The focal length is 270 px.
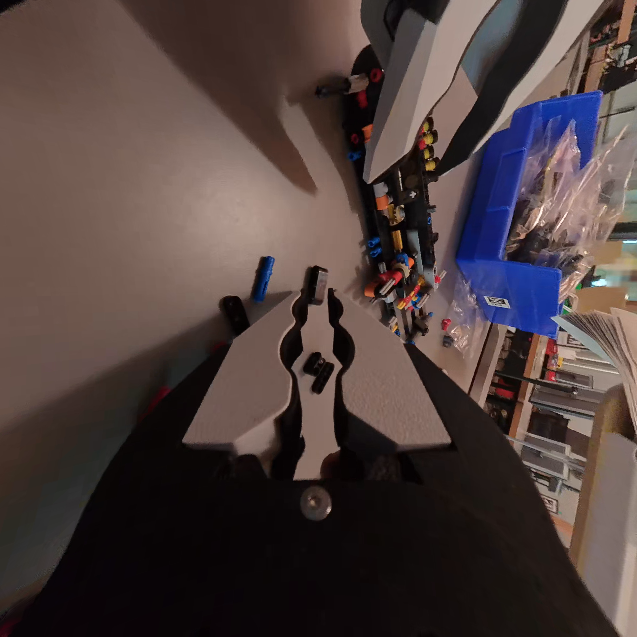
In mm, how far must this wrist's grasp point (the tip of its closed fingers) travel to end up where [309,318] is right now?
22

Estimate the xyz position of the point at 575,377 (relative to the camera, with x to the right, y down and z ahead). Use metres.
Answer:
(2.925, 0.669, 3.038)

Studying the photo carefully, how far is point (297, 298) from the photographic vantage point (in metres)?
0.120

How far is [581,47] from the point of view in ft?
3.114

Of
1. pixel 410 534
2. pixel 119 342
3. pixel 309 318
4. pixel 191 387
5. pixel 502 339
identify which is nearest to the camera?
pixel 410 534

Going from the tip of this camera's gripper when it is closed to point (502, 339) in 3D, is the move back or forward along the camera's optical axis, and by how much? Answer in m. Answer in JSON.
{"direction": "forward", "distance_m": 0.512}

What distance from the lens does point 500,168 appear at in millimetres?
317

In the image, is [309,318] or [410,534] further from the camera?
[309,318]

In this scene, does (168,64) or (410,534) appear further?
(168,64)

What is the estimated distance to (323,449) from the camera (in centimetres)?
19.9

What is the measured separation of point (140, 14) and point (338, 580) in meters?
0.161

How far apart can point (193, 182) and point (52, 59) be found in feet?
0.148

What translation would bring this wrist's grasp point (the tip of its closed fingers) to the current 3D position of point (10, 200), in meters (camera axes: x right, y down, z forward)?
(-0.087, -0.018, -0.077)

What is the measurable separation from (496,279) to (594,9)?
266 mm

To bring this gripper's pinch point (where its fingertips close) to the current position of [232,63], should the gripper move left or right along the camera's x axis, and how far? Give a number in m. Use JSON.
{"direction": "left", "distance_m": 0.037}

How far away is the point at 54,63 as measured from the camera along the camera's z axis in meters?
0.077

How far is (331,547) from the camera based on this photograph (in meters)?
0.044

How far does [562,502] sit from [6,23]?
6781mm

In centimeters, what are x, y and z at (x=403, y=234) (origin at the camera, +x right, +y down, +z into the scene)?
(6.7, -6.6, 21.0)

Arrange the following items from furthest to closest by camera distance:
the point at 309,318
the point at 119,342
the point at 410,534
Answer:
the point at 309,318, the point at 119,342, the point at 410,534

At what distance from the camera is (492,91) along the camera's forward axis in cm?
13.1

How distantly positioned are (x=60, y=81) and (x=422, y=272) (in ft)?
0.700

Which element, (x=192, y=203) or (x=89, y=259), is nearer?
(x=89, y=259)

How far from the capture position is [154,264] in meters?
0.103

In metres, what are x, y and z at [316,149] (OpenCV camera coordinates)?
(-0.001, -0.096, 0.151)

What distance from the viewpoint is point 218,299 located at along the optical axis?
0.406ft

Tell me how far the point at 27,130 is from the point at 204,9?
8.0 centimetres
